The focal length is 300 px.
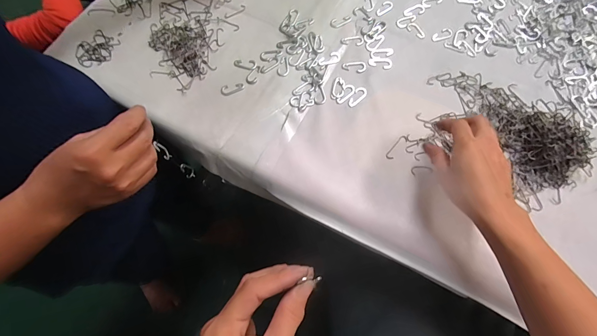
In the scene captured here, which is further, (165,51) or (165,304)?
(165,304)

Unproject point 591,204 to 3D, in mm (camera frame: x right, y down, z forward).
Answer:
(374, 47, 384)

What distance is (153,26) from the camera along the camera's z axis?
21.19 inches

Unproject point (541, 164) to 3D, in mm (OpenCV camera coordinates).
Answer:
(320, -5, 397)

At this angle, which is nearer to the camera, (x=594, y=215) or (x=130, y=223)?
(x=594, y=215)

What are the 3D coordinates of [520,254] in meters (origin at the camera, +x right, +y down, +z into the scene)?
(0.207, 0.080, 0.280)

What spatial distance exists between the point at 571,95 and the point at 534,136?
11.2 centimetres

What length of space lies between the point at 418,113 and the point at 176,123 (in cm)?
36.2

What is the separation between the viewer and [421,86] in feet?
1.518

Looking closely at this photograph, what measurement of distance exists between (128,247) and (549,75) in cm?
71.3

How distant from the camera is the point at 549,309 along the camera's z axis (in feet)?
0.876

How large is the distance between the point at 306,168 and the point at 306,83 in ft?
0.463

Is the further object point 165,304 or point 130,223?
point 165,304

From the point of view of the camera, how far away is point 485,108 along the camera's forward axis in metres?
0.437

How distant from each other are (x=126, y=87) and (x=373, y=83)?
399 millimetres

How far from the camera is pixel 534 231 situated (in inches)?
11.40

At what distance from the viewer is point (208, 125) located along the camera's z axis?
1.491 feet

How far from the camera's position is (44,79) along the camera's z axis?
383 millimetres

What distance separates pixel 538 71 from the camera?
0.456m

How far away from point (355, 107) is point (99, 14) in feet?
1.657

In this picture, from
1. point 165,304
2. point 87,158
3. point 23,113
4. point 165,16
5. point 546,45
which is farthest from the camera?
point 165,304

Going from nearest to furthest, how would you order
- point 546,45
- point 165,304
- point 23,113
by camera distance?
point 23,113 < point 546,45 < point 165,304

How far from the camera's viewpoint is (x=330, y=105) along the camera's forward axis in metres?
0.460
